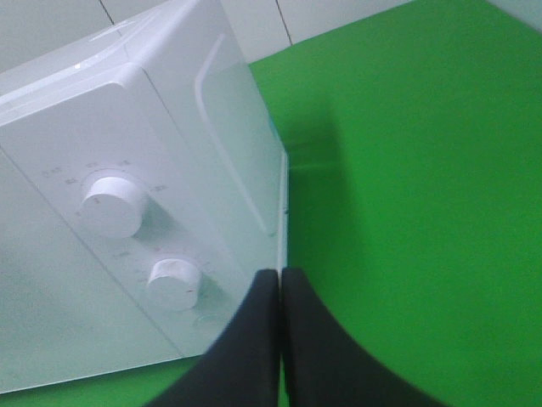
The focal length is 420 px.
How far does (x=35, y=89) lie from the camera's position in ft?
0.90

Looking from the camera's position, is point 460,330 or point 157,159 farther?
point 460,330

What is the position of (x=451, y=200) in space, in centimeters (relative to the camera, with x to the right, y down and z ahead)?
(17.3, -0.3, 41.0)

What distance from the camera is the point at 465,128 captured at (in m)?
0.49

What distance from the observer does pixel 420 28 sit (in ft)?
2.50

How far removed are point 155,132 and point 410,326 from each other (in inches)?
8.97

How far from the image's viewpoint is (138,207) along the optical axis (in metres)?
0.25

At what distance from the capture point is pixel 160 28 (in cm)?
29.5

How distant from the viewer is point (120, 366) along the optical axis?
1.274 ft

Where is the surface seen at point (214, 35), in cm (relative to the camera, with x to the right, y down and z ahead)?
(-5.0, -15.0, 37.6)

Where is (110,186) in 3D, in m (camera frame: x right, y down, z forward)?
(-0.094, -0.010, 0.250)

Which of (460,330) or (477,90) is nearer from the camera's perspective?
(460,330)

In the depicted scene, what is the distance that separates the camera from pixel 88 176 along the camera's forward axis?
0.26 metres

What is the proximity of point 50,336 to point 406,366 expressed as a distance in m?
0.29

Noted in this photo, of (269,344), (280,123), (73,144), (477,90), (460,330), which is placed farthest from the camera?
(280,123)

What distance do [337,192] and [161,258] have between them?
0.24 meters

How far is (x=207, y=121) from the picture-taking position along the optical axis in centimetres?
31.0

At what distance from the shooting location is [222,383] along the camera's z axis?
0.212 ft

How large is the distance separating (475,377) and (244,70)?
34.4 cm

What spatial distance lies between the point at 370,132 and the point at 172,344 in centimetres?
35.3

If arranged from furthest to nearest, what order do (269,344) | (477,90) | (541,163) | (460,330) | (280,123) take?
1. (280,123)
2. (477,90)
3. (541,163)
4. (460,330)
5. (269,344)

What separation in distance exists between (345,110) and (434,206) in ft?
0.84

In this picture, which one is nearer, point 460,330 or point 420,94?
point 460,330
